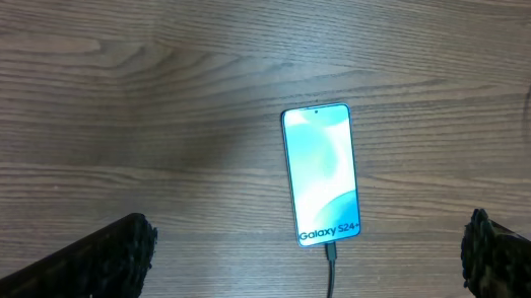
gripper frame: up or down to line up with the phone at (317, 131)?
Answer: down
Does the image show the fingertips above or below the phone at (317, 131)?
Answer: below
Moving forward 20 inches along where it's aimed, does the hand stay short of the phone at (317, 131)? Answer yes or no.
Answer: no
